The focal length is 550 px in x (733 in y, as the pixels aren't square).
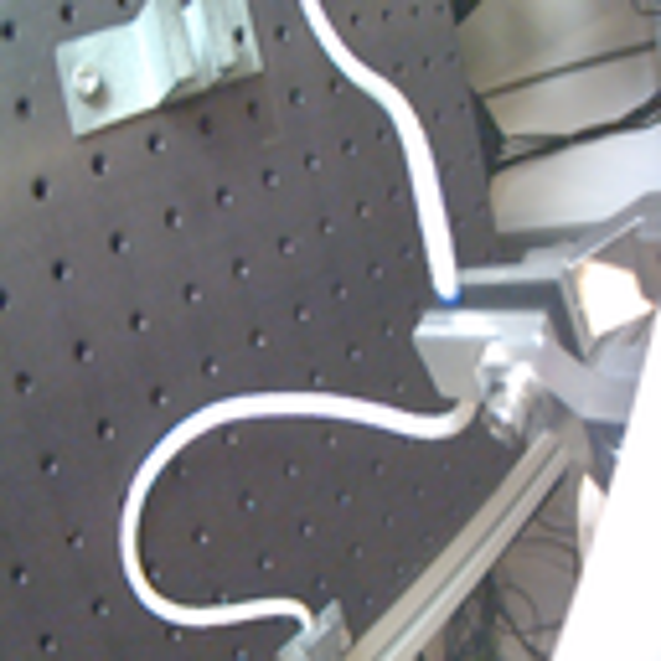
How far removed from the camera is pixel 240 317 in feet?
0.826

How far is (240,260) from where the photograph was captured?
253 mm

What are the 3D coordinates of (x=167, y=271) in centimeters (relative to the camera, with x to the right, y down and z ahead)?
(-6.9, -2.1, 23.1)

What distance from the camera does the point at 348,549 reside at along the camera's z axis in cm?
29.1

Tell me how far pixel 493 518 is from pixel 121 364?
0.264 meters

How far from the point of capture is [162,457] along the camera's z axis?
221 mm

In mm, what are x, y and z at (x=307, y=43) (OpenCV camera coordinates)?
(-10, -114, 271)

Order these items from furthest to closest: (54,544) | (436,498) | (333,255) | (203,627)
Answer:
(436,498)
(333,255)
(203,627)
(54,544)

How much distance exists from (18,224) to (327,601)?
206 millimetres

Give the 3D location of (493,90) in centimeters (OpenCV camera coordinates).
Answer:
(40.4, -44.7, 125.1)

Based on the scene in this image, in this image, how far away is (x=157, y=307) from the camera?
0.750ft

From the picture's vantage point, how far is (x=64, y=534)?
0.205 metres

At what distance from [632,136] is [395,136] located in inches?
33.98

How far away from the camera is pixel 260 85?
256 millimetres

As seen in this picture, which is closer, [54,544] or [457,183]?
[54,544]

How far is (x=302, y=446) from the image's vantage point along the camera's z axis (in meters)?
0.273

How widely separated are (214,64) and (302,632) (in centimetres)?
21.2

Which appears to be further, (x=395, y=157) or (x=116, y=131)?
(x=395, y=157)

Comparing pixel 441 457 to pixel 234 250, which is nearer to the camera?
pixel 234 250

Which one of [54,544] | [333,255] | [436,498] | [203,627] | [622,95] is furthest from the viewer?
[622,95]

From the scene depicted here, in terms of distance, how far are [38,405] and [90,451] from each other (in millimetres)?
26

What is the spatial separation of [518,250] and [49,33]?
103.4 cm

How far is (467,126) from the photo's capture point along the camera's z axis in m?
0.344
